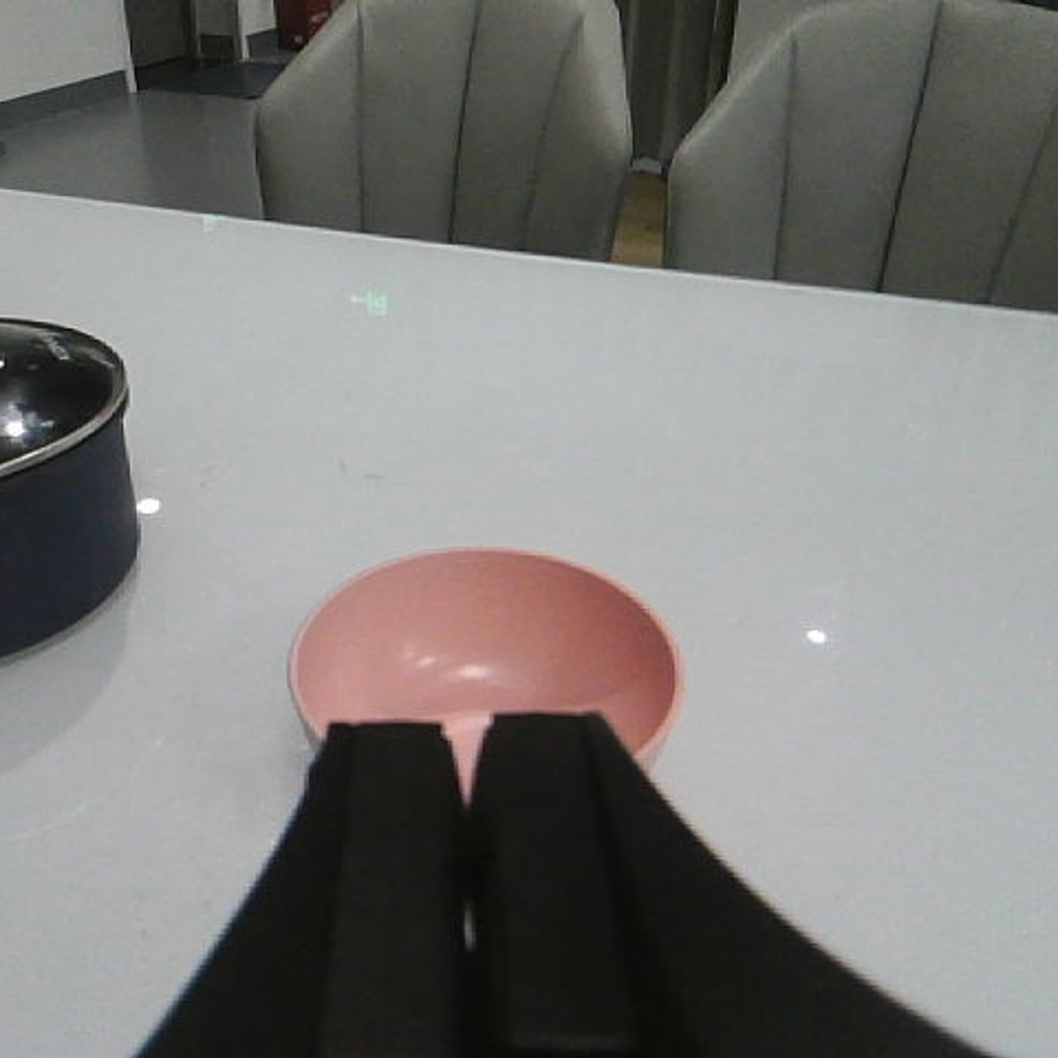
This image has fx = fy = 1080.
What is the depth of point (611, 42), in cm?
126.6
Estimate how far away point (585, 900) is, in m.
0.089
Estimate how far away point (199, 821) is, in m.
0.385
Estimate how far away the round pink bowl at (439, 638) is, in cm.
38.3
